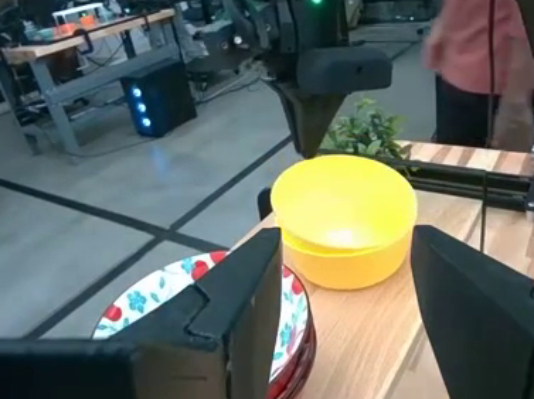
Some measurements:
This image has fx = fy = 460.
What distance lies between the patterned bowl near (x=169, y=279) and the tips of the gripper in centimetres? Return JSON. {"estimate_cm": 21.3}
